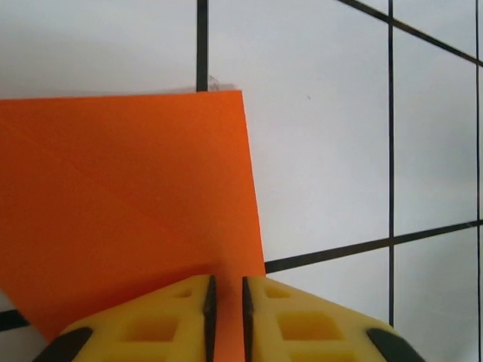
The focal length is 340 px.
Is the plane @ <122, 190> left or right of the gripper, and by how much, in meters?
Looks like 0.025 m to the left.
